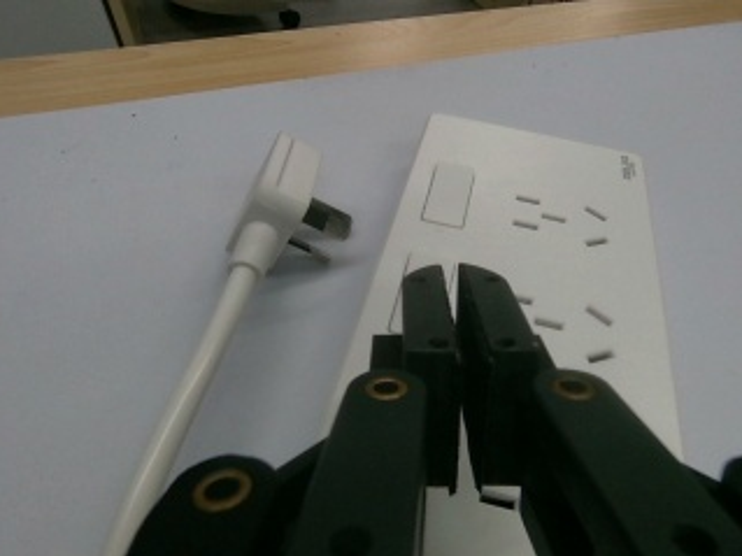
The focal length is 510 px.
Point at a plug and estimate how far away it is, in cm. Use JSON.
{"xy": [282, 208], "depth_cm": 15.3}
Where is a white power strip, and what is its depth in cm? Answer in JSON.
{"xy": [526, 203], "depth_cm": 17.3}
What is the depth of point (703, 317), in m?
0.18
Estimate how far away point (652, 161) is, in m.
0.24
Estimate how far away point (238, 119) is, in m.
0.23
